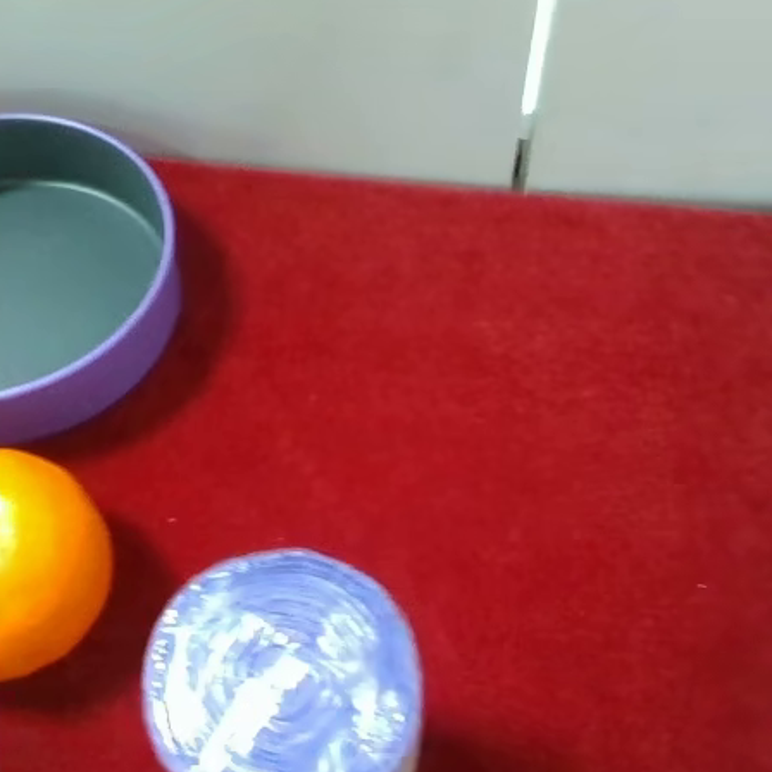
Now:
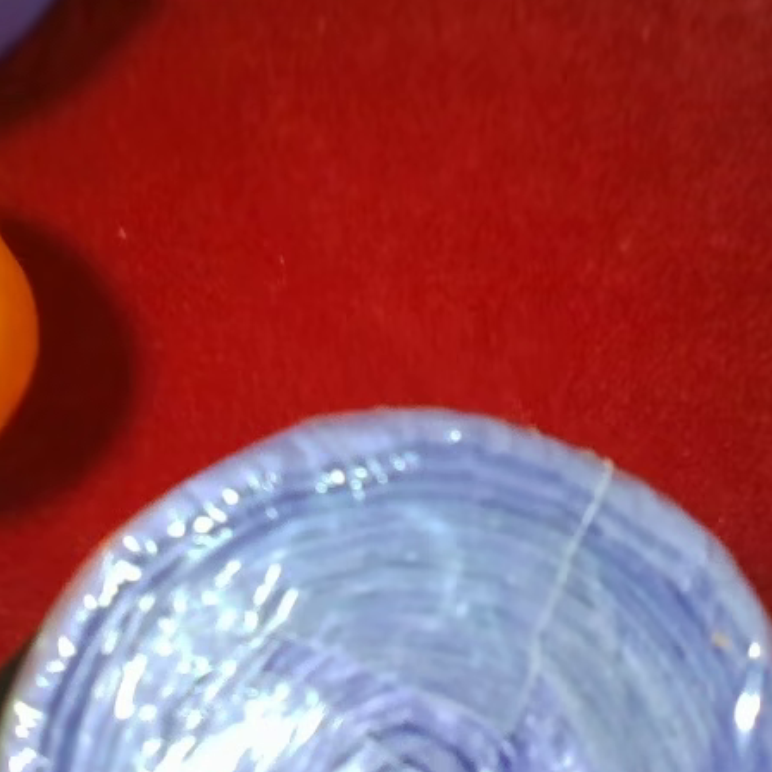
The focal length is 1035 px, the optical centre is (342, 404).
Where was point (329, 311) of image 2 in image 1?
hidden
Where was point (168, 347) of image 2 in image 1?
hidden
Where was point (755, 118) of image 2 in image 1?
[592, 460]
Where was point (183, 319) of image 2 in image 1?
hidden
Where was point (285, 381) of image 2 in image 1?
hidden
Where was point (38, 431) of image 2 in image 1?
[99, 653]
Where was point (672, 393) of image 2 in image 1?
[547, 636]
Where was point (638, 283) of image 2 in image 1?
[520, 561]
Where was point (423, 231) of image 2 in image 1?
[375, 523]
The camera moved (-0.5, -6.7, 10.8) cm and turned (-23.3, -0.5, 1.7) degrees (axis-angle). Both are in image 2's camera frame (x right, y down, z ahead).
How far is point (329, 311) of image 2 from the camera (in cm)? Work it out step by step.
Same point in image 1: hidden, so can't triangulate
Depth ≈ 25.3 cm
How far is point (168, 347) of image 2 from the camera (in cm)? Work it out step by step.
Same point in image 1: hidden, so can't triangulate
Depth ≈ 25.3 cm
